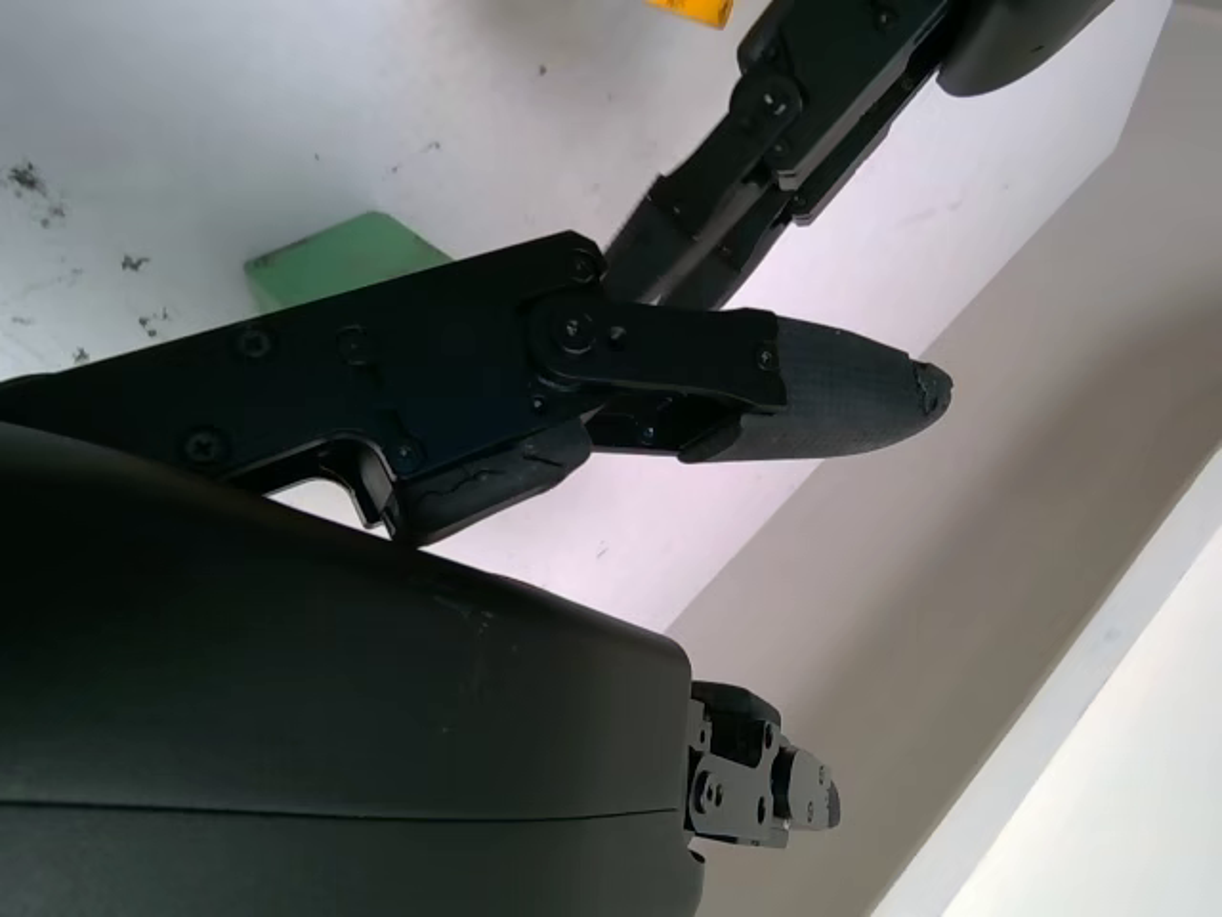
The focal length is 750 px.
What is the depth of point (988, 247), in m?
0.750
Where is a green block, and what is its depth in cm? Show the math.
Position in the image: (367, 249)
Endpoints: (249, 282), (417, 235)
Apparent size = sqrt((417 - 249)**2 + (282 - 235)**2) = 174 px
Actual size ~ 5.1 cm
Distance = focal length * actual size / apparent size = 750 * 5.1 / 174 = 22.0 cm
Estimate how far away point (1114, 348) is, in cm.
91.5
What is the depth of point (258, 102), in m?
0.204
